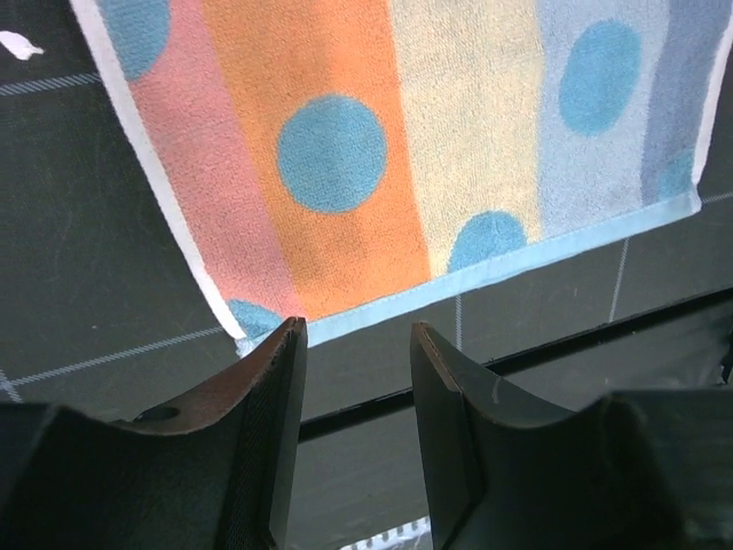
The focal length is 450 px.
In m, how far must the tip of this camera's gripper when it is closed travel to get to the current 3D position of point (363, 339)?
0.084

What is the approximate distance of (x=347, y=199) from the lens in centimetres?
18.4

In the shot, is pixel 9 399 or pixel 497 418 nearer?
pixel 497 418

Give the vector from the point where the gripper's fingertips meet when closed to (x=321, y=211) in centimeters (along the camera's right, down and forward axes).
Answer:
(-1.5, -4.5, 3.4)

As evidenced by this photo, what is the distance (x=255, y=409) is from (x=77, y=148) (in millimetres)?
131

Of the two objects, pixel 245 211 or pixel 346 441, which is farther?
pixel 346 441

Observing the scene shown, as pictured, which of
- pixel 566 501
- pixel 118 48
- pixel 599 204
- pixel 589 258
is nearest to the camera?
pixel 566 501

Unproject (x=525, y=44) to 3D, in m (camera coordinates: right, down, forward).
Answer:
(0.063, -0.093, 0.177)

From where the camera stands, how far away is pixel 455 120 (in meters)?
0.184

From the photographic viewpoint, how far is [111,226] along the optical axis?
171mm

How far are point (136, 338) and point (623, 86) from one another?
0.244 m

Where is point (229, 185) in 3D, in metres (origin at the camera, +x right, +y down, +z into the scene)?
(-0.051, -0.034, 0.167)

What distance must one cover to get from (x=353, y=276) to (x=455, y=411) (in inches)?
4.96

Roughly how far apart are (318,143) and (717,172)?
0.770 feet

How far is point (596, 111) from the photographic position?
0.202 metres

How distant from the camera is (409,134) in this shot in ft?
0.592

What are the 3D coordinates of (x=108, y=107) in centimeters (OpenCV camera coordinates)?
(-9.0, -5.9, 15.4)

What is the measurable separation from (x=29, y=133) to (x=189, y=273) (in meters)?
0.073

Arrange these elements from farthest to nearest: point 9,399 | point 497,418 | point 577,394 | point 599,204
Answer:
1. point 577,394
2. point 599,204
3. point 9,399
4. point 497,418

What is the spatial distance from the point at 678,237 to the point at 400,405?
196mm

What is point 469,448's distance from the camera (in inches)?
2.75

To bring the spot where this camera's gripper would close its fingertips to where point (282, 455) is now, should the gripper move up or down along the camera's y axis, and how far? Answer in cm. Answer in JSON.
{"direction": "down", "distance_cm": 2.4}

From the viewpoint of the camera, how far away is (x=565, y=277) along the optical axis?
25.7 cm

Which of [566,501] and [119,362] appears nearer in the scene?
[566,501]

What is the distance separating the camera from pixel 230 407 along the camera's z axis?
7.7cm

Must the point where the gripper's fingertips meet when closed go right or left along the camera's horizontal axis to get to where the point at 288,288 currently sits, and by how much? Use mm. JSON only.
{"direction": "left", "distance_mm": 30}

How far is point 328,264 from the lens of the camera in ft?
0.634
